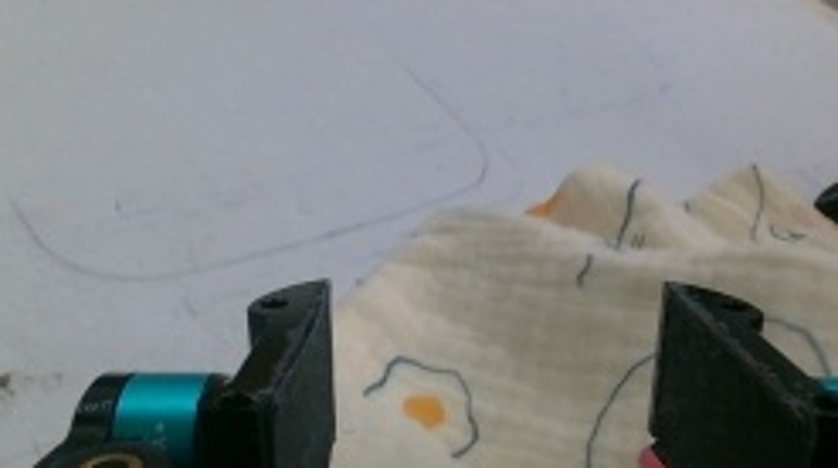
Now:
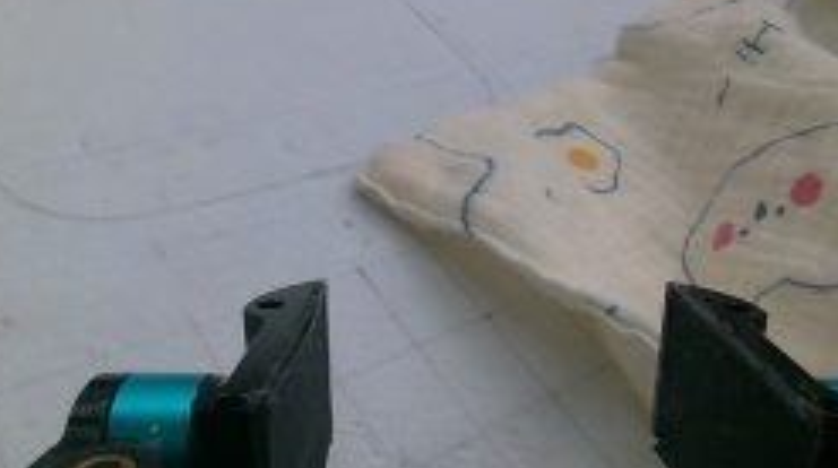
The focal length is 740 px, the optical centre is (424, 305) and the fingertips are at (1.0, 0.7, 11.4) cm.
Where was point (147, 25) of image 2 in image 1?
[170, 91]
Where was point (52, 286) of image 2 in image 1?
[96, 342]
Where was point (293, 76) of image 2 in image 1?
[305, 140]
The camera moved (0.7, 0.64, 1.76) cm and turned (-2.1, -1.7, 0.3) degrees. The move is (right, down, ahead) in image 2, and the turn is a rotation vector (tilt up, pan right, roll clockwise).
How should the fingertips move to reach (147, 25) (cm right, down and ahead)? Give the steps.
Match in image 1: (170, 91)
Lens distortion: small
Corrected for the turn = (170, 91) rotated by (2.1, 1.7, -0.3) degrees = (190, 65)
Disparity in x = 190 - 147 = 43 px
Pixels from centre = 190 - 424 = -234 px
Depth = (focal length * move right - pixels from centre * move ahead) / disparity = (740 * 0.7 - (-234) * 1.76) / 43 = (518 - (-411.84)) / 43 = 929.84 / 43 = 21.6 cm
Right of the camera = (x - centre x) * depth / focal length = (147 - 424) * 21.6 / 740 = -8.1 cm
Down from the camera = (y - centre y) * depth / focal length = (25 - 305) * 21.6 / 740 = -8.2 cm
From the fingertips = (right, down, depth) - fingertips = (-8.1, -8.2, 21.6) - (1.0, 0.7, 11.4) = (-9.1, -8.9, 10.2) cm
Would closing now pinch that exact spot? no
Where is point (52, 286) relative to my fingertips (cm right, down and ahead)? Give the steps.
Match in image 1: (96, 342)
Lens distortion: small
Corrected for the turn = (96, 342) rotated by (2.1, 1.7, -0.3) degrees = (122, 316)
Disparity in x = 122 - 52 = 70 px
Pixels from centre = 122 - 424 = -302 px
Depth = (focal length * move right - pixels from centre * move ahead) / disparity = (740 * 0.7 - (-302) * 1.76) / 70 = (518 - (-531.52)) / 70 = 1049.52 / 70 = 15.0 cm
Right of the camera = (x - centre x) * depth / focal length = (52 - 424) * 15.0 / 740 = -7.5 cm
Down from the camera = (y - centre y) * depth / focal length = (286 - 305) * 15.0 / 740 = -0.4 cm
From the fingertips = (right, down, depth) - fingertips = (-7.5, -0.4, 15.0) - (1.0, 0.7, 11.4) = (-8.5, -1.1, 3.6) cm
Would closing now pinch that exact spot? no
